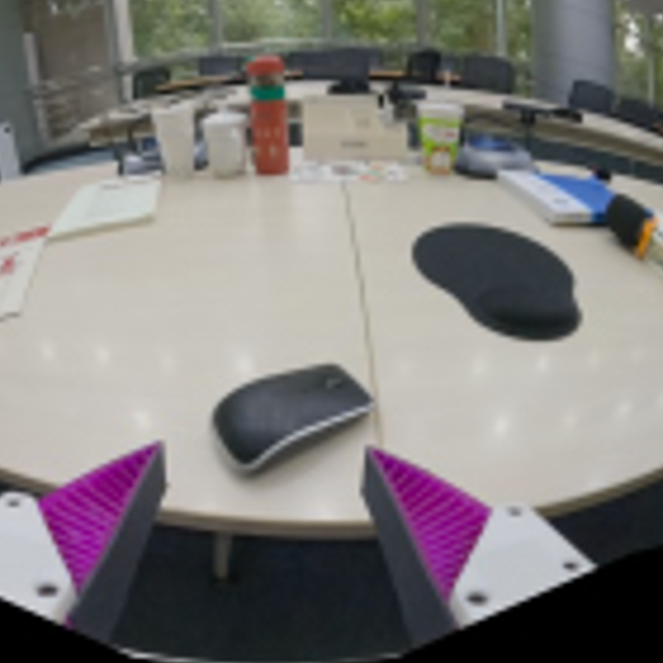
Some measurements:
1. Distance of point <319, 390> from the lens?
0.3 meters
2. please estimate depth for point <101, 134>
1.7 meters
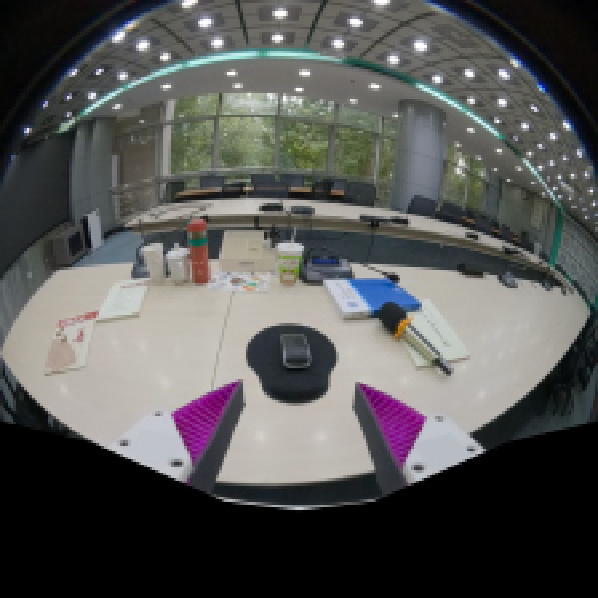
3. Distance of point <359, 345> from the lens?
0.6 meters
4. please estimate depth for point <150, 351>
0.5 meters
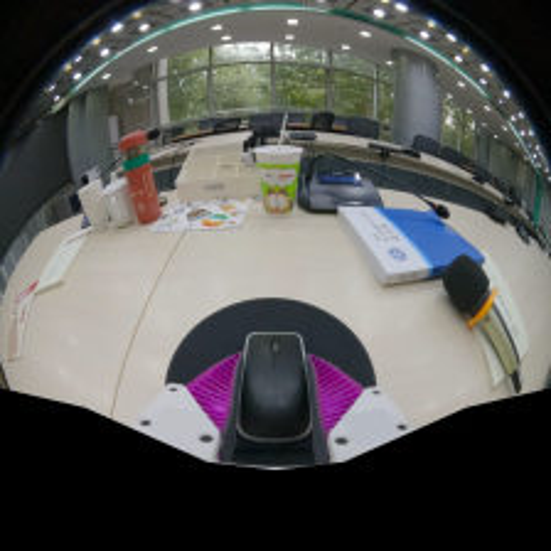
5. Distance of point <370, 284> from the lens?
0.3 meters
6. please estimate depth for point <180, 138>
2.8 meters
